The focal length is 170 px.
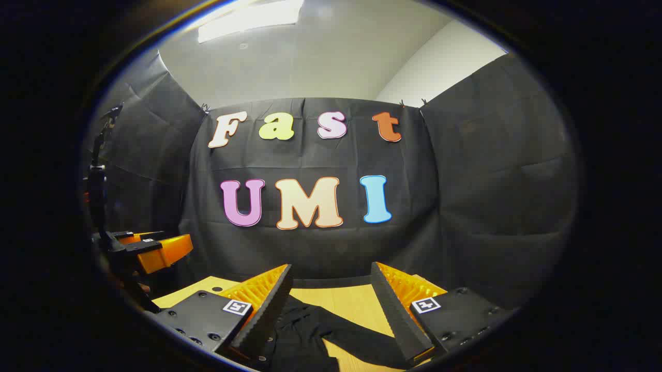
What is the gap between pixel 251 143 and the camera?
962 millimetres

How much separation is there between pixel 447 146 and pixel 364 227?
0.83 meters

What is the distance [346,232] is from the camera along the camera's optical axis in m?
0.89

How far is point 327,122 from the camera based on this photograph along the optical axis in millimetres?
1011

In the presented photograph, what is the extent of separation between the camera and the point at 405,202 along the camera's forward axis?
0.93 meters

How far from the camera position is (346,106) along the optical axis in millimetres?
1045

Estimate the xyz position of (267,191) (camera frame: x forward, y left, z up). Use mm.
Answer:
(917, 341, 70)

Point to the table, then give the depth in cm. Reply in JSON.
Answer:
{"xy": [351, 304], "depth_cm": 52.8}

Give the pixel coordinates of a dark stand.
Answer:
[98, 191]

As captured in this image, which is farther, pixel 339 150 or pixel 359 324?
pixel 339 150

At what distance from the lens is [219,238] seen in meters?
0.85

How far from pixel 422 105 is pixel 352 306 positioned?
5.708ft

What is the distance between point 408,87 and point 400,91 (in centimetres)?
17.0

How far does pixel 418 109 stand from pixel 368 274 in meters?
1.46

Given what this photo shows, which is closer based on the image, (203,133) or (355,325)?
(355,325)

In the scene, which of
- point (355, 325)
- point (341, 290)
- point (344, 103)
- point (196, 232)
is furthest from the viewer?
point (344, 103)

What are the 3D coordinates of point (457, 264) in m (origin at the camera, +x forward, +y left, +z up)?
(0.743, -0.788, -0.429)

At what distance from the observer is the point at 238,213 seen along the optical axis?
0.89m

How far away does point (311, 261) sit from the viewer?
0.87 m
